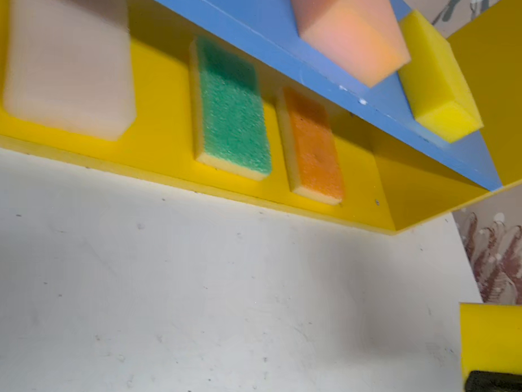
With respect to the orange sponge at column 313, row 166, the white sponge at column 68, row 87 is positioned to the left in the frame.
toward the white sponge at column 68, row 87, the camera-relative depth direction for the green sponge at column 230, row 120: closer
from the camera's view, the green sponge at column 230, row 120 is, relative to the white sponge at column 68, row 87, on the right.
Since the yellow sponge at column 433, row 81 won't move, the orange sponge at column 313, row 166 must go to the right in the image to meet it.
Pushing the white sponge at column 68, row 87 to the orange sponge at column 313, row 166 moves it, in depth from the camera, farther
Sliding the orange sponge at column 313, row 166 over to the white sponge at column 68, row 87 would move it in the image in this vertical direction: up.
